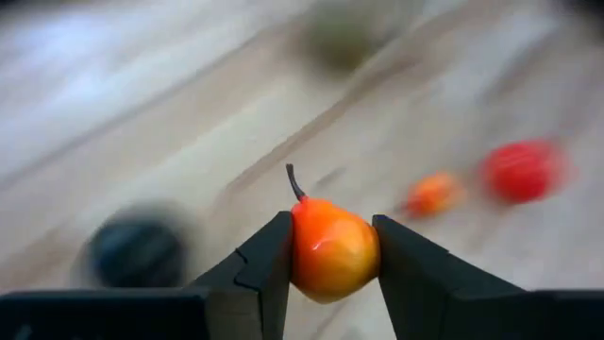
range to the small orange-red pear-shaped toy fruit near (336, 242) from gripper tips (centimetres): 2.0
